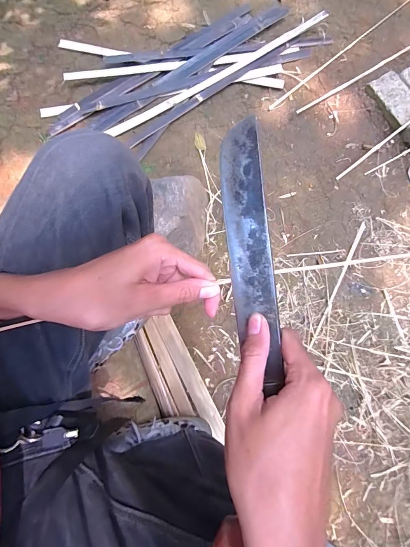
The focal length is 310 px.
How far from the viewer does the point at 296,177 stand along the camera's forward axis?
1000mm

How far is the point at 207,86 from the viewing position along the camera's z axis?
103.8cm

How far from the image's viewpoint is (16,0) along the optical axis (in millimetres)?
1180

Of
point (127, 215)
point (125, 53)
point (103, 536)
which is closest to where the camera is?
point (127, 215)

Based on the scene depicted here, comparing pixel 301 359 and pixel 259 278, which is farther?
pixel 259 278

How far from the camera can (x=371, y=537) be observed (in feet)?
2.75

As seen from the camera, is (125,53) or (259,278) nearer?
(259,278)

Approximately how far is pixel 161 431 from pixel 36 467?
25.3 cm

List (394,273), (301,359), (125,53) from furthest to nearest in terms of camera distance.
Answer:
(125,53), (394,273), (301,359)

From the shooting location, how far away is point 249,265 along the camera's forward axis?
249 mm

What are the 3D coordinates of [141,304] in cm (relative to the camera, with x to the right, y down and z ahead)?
(-4.5, 2.0, 22.9)

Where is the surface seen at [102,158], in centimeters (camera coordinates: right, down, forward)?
(-9.4, -10.9, 27.8)

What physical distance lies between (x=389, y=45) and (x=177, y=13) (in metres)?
0.88

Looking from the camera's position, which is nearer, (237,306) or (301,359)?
(301,359)

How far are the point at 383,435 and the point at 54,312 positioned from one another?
95.2 centimetres

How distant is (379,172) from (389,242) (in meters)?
0.26

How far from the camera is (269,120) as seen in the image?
1028 mm

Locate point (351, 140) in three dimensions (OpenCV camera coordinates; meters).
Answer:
(0.524, -0.477, 1.005)

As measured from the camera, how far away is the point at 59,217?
28.4 centimetres

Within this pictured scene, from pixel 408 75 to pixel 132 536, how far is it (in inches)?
54.78

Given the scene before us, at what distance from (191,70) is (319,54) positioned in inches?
19.77

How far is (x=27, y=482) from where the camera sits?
373mm

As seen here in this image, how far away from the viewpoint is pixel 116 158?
0.28 metres
